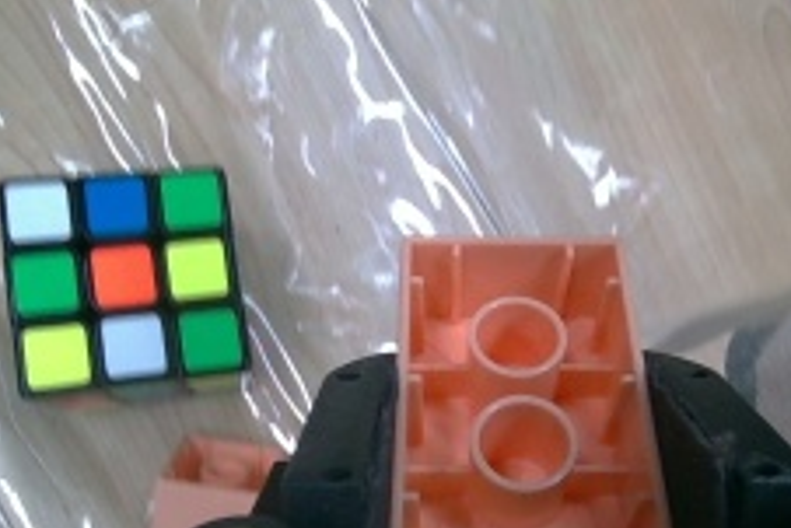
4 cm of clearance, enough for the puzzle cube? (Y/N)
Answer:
N
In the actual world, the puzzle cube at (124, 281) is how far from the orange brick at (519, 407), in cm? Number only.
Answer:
14
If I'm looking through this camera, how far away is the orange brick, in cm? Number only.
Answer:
9
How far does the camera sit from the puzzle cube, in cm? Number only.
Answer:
19
